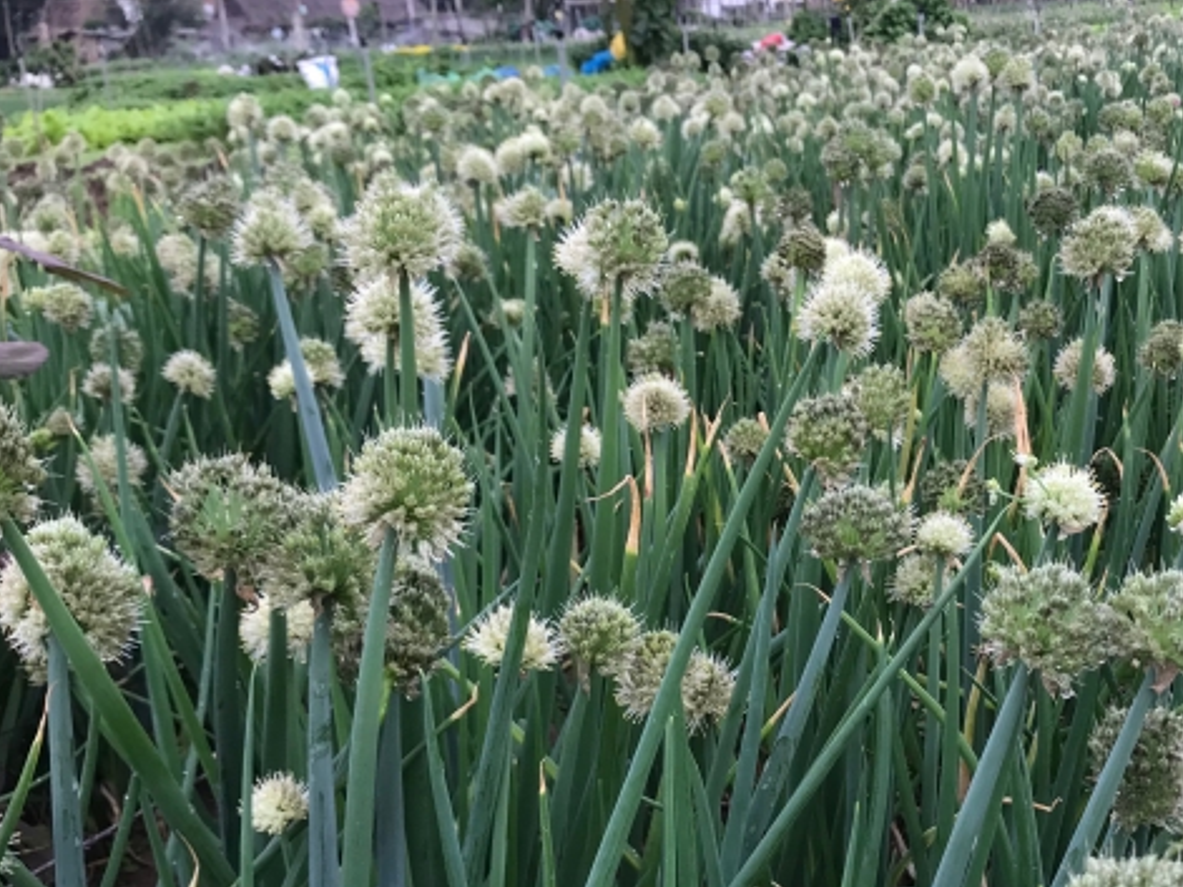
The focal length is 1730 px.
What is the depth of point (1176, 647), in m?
0.722
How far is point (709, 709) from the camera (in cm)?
78.5
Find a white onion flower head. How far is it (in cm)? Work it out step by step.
Position in the image: (410, 491)
Endpoints: (367, 443), (455, 541)
Apparent size = sqrt((455 - 367)^2 + (541 - 443)^2) = 132 px
True size ≈ 5.4 cm
Depth = focal length * true size / apparent size = 1730 * 5.4 / 132 = 70.8 cm
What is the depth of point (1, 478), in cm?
71.5
